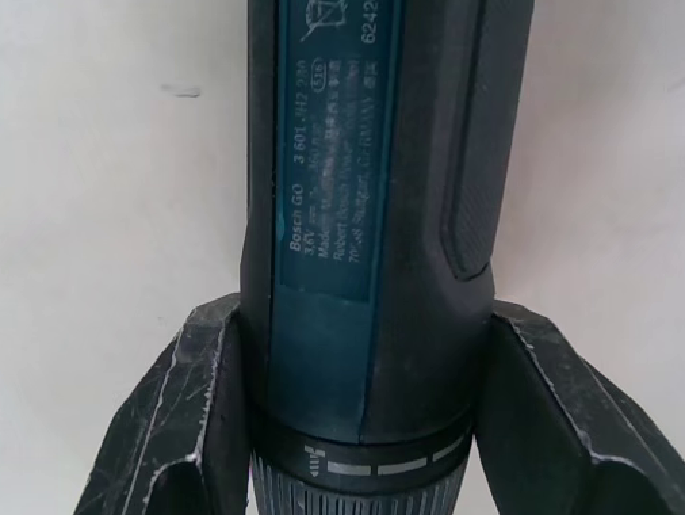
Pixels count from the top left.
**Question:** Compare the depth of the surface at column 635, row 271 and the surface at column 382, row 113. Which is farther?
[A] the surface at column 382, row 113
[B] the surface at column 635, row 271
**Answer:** B

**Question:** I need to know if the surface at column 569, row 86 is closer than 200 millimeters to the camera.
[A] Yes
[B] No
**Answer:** A

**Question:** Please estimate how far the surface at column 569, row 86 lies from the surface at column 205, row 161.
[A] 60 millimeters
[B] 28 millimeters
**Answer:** A

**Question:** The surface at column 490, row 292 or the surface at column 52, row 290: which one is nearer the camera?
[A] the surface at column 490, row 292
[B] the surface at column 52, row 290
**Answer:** A

